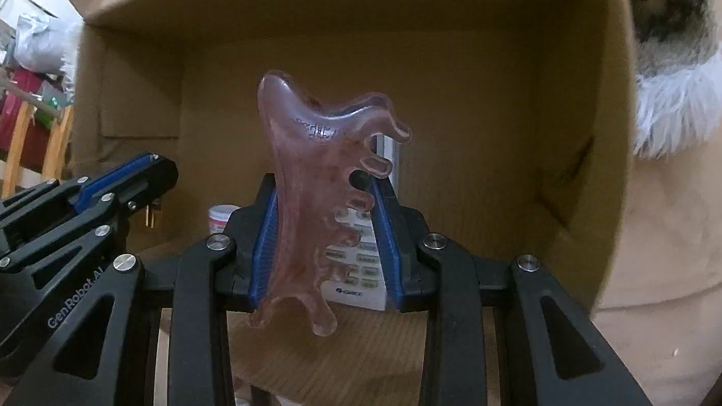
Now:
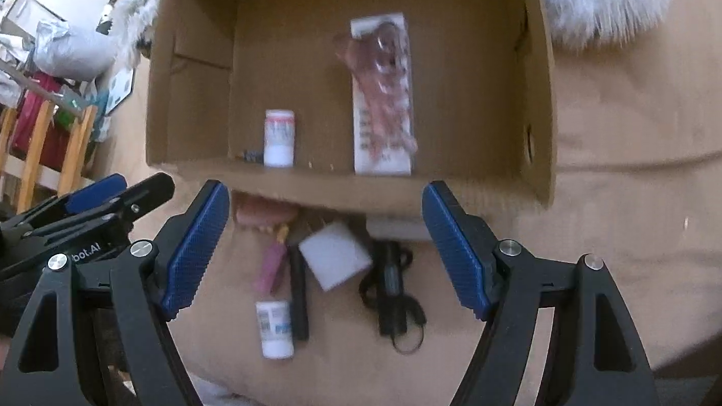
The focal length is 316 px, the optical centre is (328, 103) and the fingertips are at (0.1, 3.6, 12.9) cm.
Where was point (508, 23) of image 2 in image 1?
[537, 133]
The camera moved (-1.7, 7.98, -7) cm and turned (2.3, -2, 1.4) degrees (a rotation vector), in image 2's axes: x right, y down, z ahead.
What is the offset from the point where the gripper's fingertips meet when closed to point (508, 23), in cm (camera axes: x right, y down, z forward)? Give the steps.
Match in image 1: (537, 133)
Lens distortion: too large to triangulate
Depth: about 21.5 cm
Right of the camera: about 14.2 cm
Down from the camera: about -6.3 cm
Offset = (right, down, depth) - fingertips = (14.2, -6.3, 21.5) - (0.1, 3.6, 12.9) = (14.1, -9.9, 8.6) cm
Between the fingers? no
